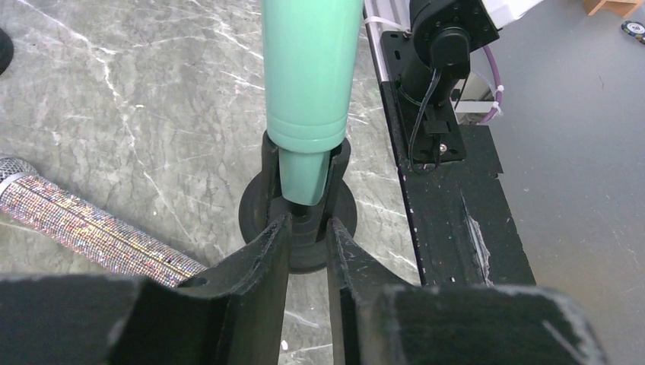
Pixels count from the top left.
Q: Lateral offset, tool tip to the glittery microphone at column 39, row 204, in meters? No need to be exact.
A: left by 0.22 m
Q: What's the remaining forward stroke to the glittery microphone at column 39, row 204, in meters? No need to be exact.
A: 0.07 m
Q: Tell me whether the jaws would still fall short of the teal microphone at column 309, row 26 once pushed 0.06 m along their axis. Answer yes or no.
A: no
